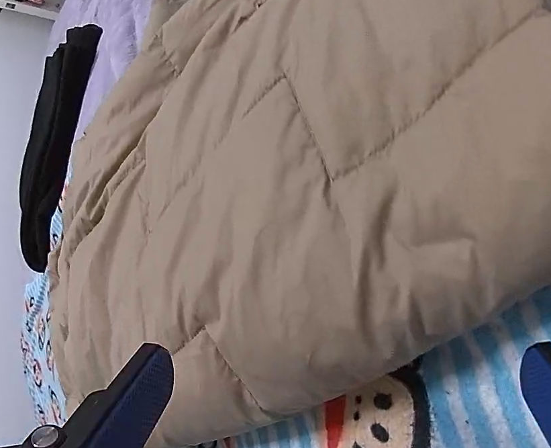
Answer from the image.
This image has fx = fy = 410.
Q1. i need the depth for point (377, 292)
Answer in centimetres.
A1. 13.5 cm or so.

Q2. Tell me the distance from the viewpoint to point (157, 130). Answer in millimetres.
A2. Maybe 269 mm.

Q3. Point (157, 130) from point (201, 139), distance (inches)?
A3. I get 2.3 in.

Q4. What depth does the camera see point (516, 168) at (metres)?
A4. 0.101 m from the camera.

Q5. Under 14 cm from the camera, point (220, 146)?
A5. No

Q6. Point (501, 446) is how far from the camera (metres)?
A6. The camera is 0.131 m from point (501, 446).

